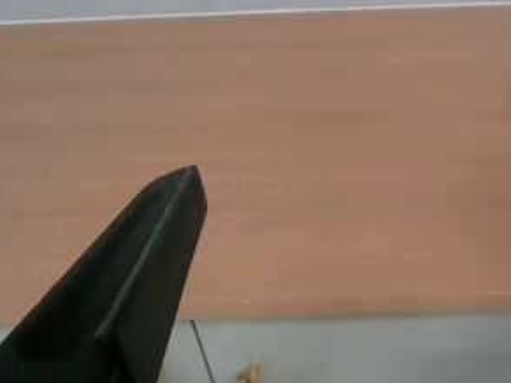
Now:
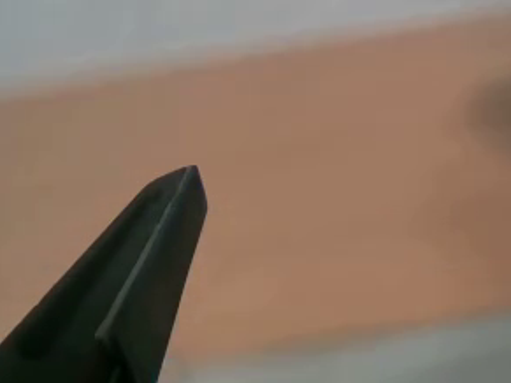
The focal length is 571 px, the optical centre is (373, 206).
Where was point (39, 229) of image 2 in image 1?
[81, 163]
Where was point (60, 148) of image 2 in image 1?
[109, 88]
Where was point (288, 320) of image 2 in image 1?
[314, 284]
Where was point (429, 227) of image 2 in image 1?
[466, 212]
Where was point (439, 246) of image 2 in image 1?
[475, 233]
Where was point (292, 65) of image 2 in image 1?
[346, 35]
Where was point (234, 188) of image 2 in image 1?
[275, 149]
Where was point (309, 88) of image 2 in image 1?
[361, 60]
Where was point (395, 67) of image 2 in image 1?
[450, 49]
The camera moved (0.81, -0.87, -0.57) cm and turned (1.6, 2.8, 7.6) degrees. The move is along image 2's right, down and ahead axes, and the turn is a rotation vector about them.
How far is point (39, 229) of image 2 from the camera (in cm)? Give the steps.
In image 1: (81, 163)
Lens distortion: small
Without the rotation = (81, 163) rotated by (-1.6, -2.8, -7.6) degrees = (43, 220)
Parallax in y = 220 − 229 = -9 px, too small to triangulate
Estimated depth ≈ 55.3 cm
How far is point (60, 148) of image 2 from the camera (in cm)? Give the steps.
In image 1: (109, 88)
Lens distortion: small
Without the rotation = (109, 88) rotated by (-1.6, -2.8, -7.6) degrees = (63, 140)
Parallax in y = 140 − 148 = -8 px, too small to triangulate
Estimated depth ≈ 68.7 cm
